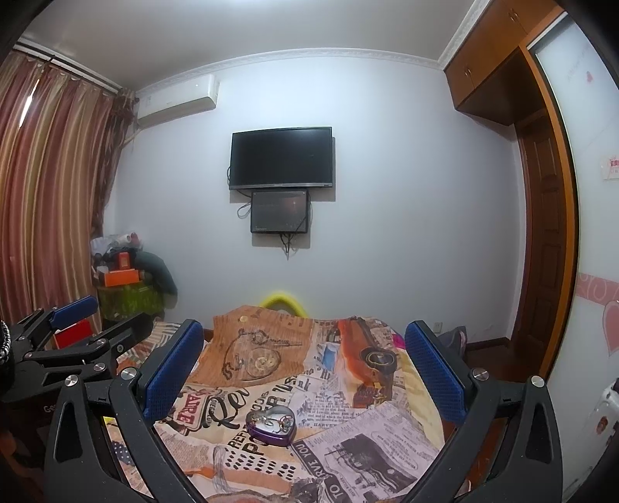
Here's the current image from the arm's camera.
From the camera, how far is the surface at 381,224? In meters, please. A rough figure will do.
1.6

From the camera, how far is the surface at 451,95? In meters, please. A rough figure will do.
1.4

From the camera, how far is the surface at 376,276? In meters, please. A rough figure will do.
1.6

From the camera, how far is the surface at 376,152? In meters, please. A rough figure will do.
1.5

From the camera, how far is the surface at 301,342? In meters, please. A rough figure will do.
0.9

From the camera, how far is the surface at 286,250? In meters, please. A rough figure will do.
1.7

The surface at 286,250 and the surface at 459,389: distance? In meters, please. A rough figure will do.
1.6

